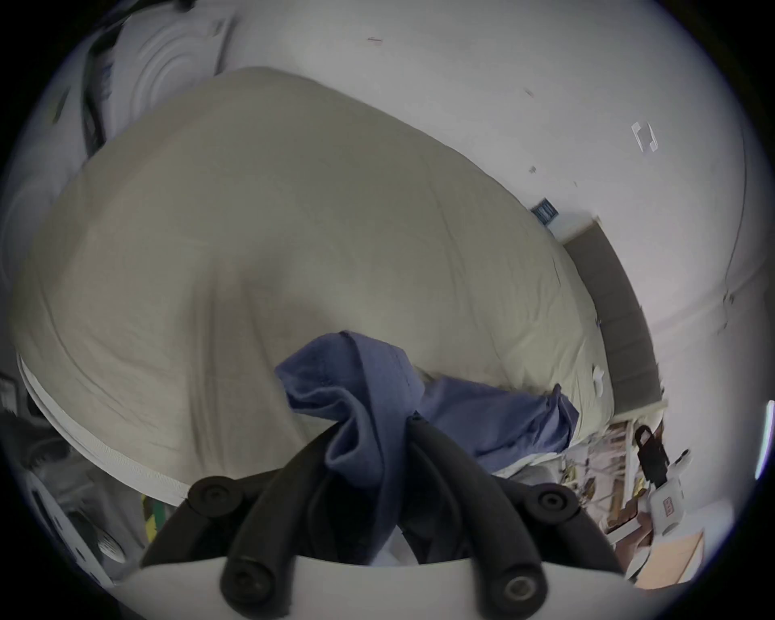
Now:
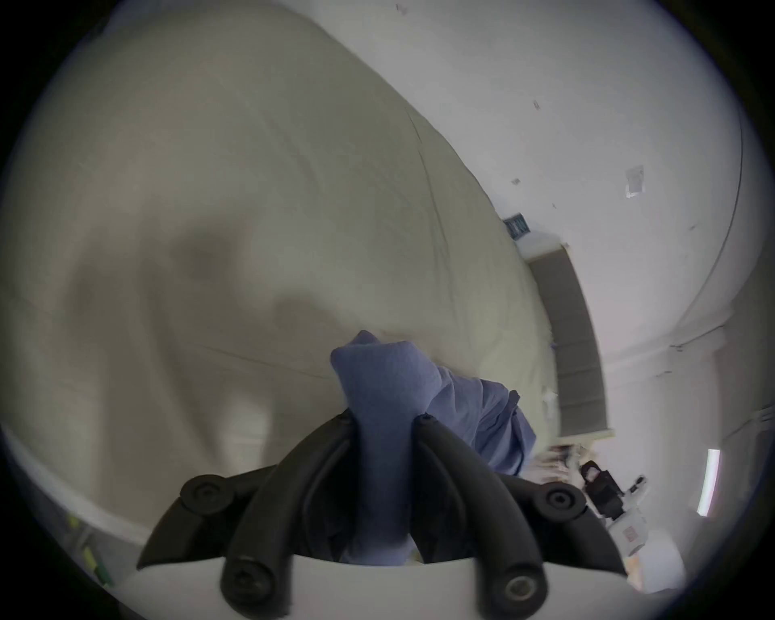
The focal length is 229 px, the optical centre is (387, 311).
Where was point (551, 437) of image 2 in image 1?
[603, 416]
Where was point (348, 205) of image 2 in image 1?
[371, 250]
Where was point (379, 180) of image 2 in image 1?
[394, 216]
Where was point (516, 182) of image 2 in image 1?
[533, 170]
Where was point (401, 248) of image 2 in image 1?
[422, 274]
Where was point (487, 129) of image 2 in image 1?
[488, 123]
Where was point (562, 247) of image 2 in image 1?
[594, 222]
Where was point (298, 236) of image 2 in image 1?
[337, 288]
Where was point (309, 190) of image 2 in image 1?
[337, 247]
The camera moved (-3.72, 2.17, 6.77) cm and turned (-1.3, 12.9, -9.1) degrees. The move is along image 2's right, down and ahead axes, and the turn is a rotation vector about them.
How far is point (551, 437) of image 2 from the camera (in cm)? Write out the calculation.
In image 1: (603, 416)
Lens distortion: too large to triangulate
Depth by eye ~ 77.3 cm
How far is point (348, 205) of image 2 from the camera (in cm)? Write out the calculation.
In image 1: (371, 250)
Lens distortion: too large to triangulate
Depth by eye ~ 26.8 cm
